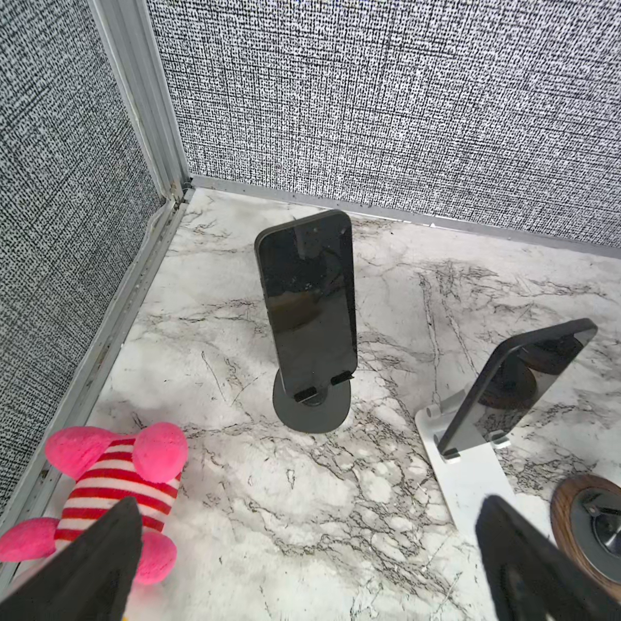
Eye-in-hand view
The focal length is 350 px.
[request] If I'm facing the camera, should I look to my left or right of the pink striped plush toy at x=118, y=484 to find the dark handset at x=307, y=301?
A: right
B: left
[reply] B
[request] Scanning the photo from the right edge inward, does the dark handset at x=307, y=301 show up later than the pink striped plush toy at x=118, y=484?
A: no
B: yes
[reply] A
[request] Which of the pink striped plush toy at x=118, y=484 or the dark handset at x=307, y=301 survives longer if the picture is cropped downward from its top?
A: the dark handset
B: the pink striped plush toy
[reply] B
